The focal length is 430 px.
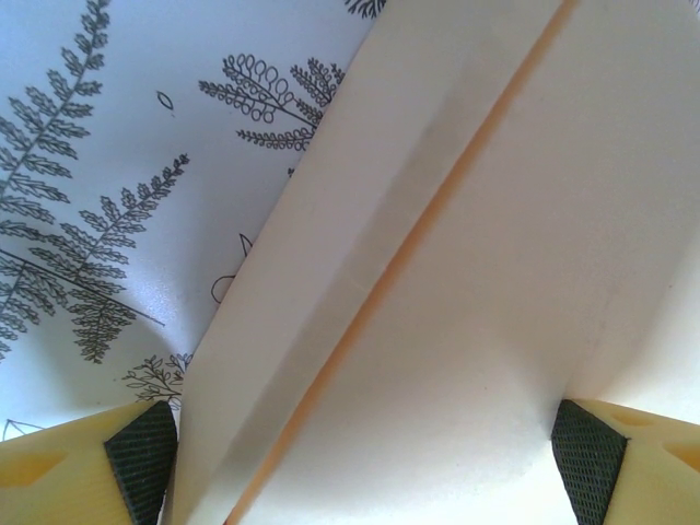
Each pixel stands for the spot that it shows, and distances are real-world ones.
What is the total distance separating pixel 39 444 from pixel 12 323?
0.03 meters

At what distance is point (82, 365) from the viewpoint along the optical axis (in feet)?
0.30

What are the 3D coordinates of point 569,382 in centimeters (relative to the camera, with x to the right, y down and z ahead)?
(4.5, 2.5, 8.8)

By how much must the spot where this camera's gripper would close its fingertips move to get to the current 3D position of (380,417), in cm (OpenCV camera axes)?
(0.3, -0.8, -2.1)

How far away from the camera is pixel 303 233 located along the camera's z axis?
0.07 metres

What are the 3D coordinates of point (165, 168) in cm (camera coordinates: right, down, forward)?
(-3.5, -1.7, 7.8)

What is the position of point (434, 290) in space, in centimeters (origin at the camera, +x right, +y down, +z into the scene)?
(1.3, 0.4, 6.7)

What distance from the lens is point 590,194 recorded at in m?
0.07

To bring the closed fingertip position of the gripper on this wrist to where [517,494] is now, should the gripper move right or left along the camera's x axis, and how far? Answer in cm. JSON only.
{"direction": "right", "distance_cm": 3.8}

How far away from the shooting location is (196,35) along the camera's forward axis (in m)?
0.07

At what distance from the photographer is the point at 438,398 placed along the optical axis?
0.08 meters

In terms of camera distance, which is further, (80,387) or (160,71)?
(80,387)

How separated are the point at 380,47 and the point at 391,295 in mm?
43

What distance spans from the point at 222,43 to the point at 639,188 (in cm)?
7.6

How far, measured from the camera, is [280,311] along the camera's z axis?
0.07 m

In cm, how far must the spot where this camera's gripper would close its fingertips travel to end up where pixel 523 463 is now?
3.8

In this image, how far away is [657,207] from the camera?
0.252 ft

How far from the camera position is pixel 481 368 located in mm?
77

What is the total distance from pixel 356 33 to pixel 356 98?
0.01m

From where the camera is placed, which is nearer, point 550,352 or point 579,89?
point 579,89

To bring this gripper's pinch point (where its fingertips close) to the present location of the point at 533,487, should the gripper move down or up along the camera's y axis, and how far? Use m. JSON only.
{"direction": "down", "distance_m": 0.020}

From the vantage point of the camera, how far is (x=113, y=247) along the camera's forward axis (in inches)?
3.21

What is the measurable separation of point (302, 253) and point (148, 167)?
0.112 ft
